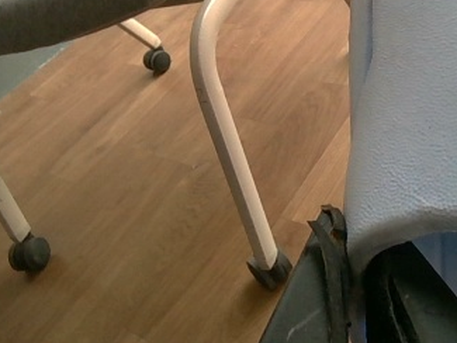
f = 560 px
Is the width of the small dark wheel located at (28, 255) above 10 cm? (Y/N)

N

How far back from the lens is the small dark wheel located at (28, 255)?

Maybe 93.3 cm.

